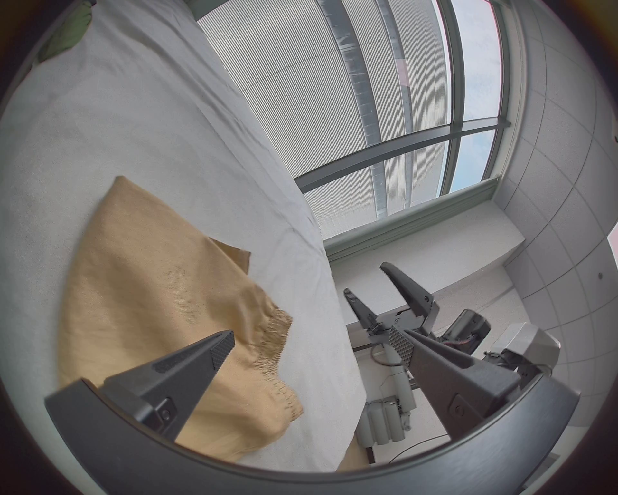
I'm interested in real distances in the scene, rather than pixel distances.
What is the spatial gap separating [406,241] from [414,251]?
15.9 centimetres

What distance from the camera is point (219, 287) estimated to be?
15.3cm

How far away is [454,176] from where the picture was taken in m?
1.50

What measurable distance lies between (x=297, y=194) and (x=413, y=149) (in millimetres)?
1076

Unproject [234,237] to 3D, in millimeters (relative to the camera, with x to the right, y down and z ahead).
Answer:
(-131, -19, 279)

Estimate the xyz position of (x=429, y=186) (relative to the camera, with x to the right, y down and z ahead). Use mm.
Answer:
(1373, -694, 1578)

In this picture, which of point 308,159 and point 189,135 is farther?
point 308,159

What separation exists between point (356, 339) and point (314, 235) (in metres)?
1.91

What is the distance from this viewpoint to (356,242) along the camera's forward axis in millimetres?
1823

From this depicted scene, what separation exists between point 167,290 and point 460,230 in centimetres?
261.5

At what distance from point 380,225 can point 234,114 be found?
64.42 inches

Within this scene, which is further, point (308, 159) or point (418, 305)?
point (308, 159)

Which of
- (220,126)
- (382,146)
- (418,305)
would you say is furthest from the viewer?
(382,146)

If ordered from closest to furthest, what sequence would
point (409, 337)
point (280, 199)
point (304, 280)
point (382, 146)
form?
1. point (409, 337)
2. point (304, 280)
3. point (280, 199)
4. point (382, 146)

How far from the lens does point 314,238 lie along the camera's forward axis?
1041 mm

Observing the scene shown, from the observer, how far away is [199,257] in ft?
0.45

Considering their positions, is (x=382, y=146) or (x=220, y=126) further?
(x=382, y=146)

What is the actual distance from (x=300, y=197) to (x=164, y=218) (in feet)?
3.49

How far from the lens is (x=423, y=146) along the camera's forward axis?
1.12 metres

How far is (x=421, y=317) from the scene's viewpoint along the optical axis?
15.9 centimetres

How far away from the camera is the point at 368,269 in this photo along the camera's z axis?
1928 mm

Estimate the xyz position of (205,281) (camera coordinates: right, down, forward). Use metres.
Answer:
(-0.096, 0.031, 0.138)

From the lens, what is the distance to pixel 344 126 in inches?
41.60
